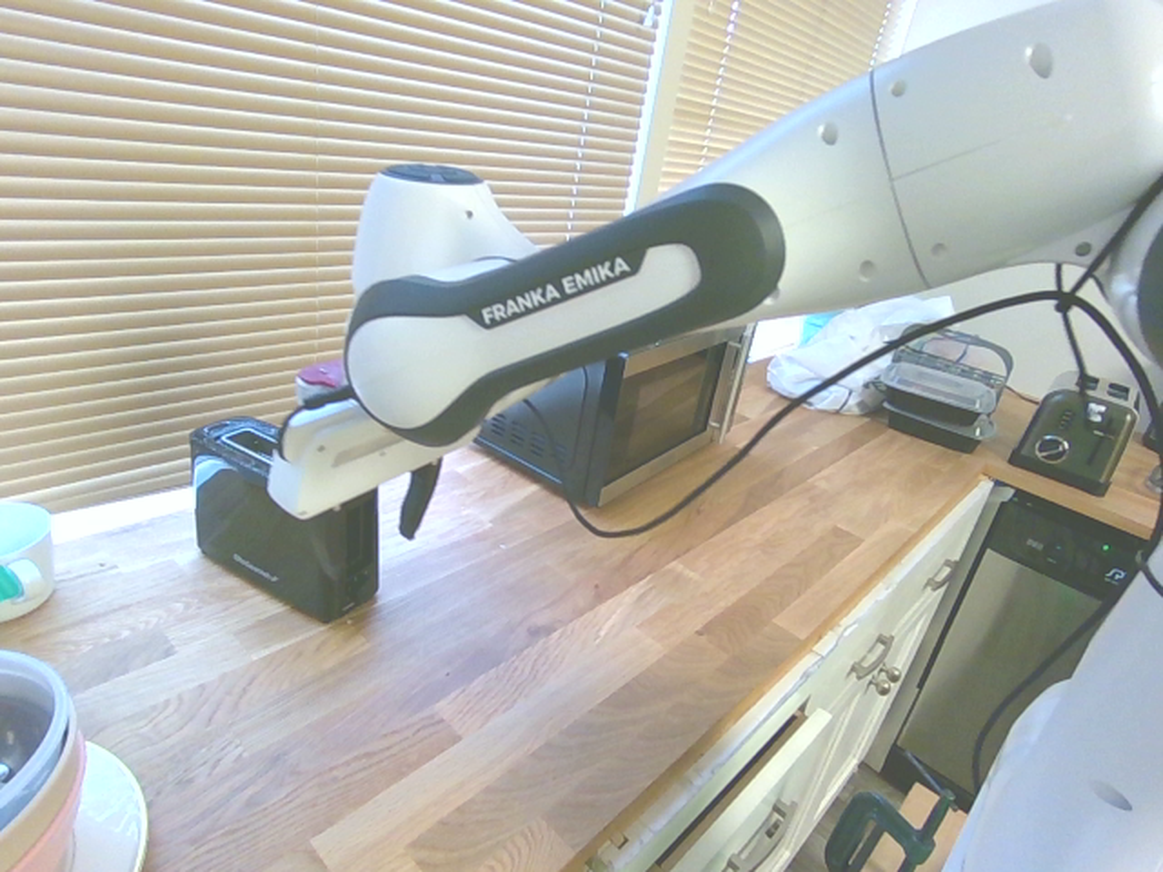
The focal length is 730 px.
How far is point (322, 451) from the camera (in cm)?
52.1
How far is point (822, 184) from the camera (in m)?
0.33
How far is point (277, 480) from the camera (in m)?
0.53
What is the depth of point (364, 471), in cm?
57.1
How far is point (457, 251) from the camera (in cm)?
48.3
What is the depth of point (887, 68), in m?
0.33
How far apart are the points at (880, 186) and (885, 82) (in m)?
0.05
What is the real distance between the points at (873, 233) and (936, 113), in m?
0.05
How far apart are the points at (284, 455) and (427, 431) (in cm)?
16.9
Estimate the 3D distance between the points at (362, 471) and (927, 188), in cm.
43.2
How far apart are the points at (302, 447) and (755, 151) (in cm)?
35.7
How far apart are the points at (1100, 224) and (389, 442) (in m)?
0.47
